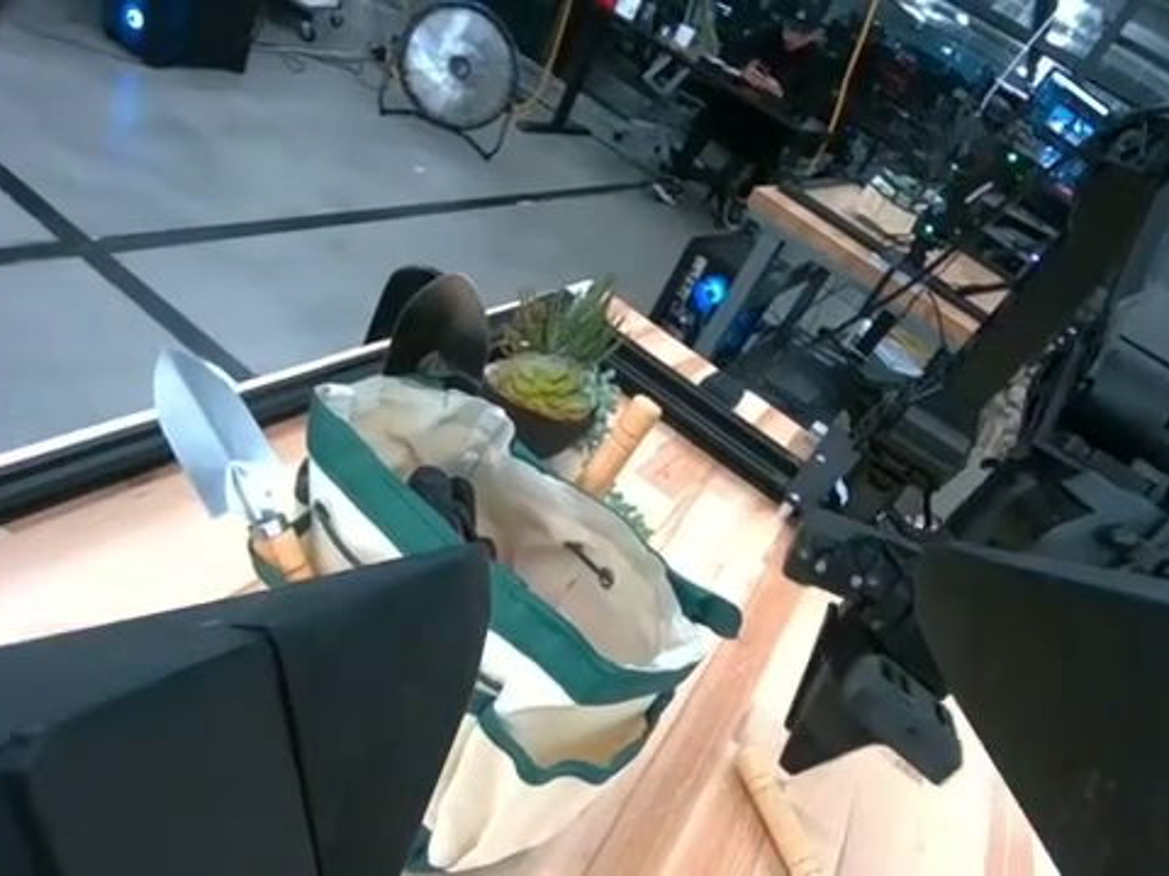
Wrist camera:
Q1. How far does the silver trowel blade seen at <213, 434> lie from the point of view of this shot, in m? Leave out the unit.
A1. 0.321

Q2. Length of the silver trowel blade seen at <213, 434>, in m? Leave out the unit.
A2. 0.076

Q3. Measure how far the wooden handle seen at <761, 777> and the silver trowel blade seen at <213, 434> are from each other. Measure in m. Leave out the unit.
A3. 0.350

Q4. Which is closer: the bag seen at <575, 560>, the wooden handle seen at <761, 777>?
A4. bag

